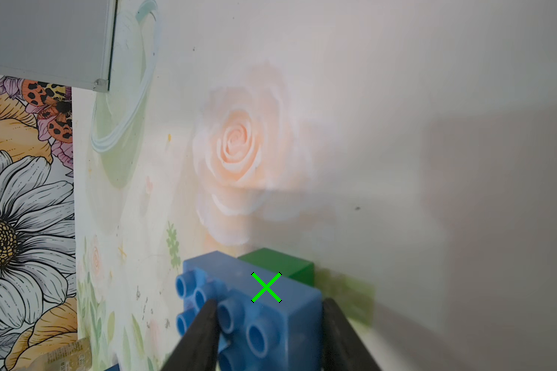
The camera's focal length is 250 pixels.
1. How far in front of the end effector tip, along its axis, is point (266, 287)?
0.6 cm
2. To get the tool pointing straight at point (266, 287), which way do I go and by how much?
left 0.2 cm / up 0.3 cm
